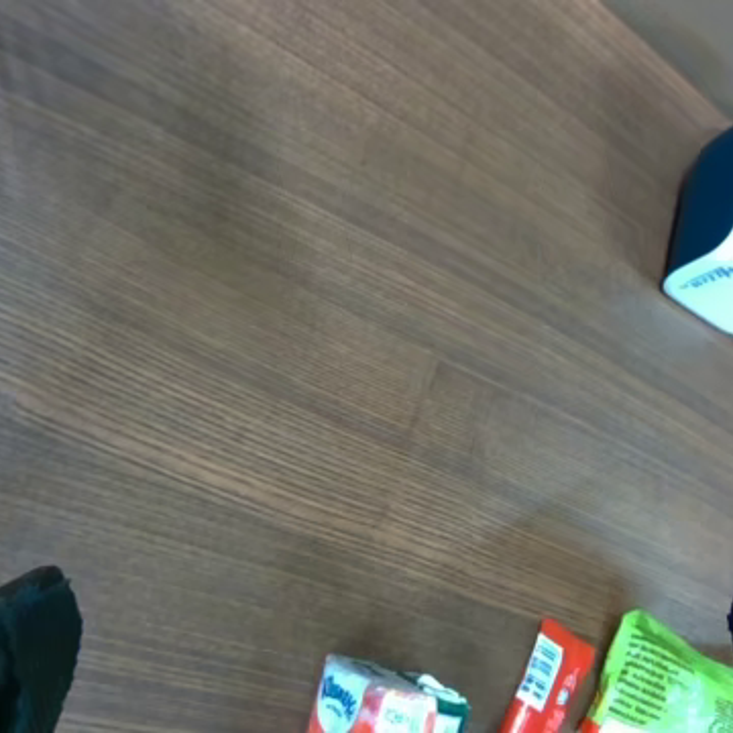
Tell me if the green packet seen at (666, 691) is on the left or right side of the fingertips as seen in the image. right
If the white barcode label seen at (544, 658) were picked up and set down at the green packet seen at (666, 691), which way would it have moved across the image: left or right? right
